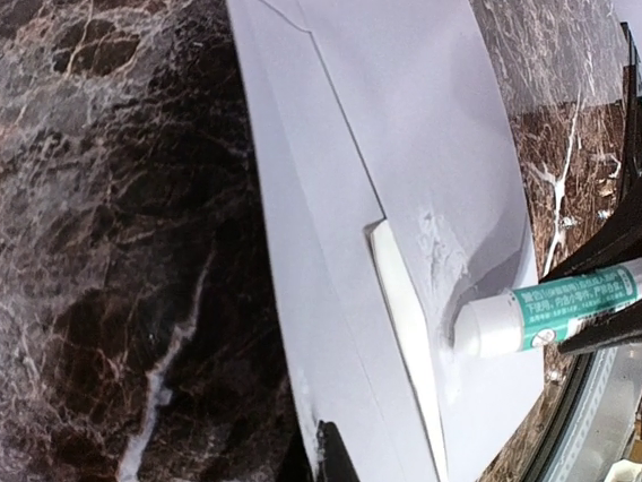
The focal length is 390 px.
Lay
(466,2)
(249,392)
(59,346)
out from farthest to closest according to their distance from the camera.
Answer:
(466,2) → (249,392) → (59,346)

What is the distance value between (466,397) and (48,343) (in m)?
0.15

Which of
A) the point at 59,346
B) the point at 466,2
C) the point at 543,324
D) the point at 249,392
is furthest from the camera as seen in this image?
the point at 466,2

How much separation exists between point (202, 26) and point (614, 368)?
0.44 metres

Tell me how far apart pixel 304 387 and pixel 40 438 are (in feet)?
0.23

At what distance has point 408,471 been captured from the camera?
5.06 inches

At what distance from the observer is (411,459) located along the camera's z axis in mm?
129

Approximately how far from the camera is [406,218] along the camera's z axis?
0.390 feet

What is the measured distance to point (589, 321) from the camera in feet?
0.38

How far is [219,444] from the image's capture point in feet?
0.29

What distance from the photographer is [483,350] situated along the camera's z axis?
124 mm

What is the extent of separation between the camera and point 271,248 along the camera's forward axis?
9.5 cm

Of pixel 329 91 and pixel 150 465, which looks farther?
pixel 329 91

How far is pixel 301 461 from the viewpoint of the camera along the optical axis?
0.07m

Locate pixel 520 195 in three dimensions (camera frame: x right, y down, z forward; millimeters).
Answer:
(93, -21, 163)

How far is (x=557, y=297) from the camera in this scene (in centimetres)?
11.9

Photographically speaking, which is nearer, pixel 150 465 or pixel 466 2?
pixel 150 465

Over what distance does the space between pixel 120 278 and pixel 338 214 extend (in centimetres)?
5.8

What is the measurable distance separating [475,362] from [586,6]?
1.149ft

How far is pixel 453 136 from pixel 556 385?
7.37 inches

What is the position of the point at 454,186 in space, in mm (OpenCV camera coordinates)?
(48, -19, 133)

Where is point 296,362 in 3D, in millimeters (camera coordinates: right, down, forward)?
(-6, 32, 99)
